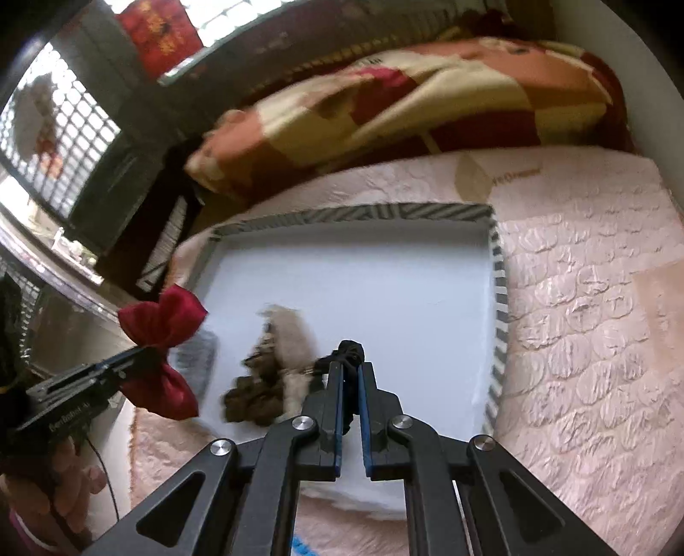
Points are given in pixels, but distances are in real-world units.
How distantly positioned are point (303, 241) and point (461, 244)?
16.0 centimetres

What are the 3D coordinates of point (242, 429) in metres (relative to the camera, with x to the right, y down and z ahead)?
(-0.092, 0.113, 0.203)

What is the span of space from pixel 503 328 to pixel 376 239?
141 millimetres

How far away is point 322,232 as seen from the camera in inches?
10.48

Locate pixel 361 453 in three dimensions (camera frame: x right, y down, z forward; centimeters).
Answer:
(1.1, 10.5, 16.2)

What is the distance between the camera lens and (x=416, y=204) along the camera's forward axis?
0.201 meters

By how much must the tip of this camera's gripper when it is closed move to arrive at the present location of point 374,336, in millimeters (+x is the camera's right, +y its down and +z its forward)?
(21, -10, 71)

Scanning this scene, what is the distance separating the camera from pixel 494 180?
0.216 meters

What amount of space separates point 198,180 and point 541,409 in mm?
459

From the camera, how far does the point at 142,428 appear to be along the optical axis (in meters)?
0.248

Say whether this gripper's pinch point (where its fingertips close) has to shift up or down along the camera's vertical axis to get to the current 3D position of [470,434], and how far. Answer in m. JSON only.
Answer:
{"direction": "down", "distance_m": 0.049}

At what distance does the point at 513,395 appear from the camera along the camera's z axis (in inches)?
5.65

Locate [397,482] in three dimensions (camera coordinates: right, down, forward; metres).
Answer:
(0.035, 0.120, 0.143)

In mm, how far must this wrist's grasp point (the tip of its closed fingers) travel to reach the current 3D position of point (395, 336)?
75

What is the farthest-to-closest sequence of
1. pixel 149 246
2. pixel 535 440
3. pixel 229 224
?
1. pixel 149 246
2. pixel 229 224
3. pixel 535 440

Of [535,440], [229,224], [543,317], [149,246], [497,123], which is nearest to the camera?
[535,440]

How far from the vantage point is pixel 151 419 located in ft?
0.819

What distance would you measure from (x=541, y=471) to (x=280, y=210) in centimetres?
35.3

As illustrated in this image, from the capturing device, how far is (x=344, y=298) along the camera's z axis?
8.89 inches

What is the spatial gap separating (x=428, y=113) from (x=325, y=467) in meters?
0.298

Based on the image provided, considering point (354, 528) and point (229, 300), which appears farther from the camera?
point (229, 300)

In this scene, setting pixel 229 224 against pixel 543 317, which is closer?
pixel 543 317

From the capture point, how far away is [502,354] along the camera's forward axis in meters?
0.130

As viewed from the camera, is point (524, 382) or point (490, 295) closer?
point (524, 382)

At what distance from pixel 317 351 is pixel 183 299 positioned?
0.119m

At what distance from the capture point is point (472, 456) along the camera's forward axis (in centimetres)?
6.0

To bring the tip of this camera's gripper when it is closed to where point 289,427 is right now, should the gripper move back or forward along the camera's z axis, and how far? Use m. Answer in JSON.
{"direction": "back", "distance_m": 0.057}
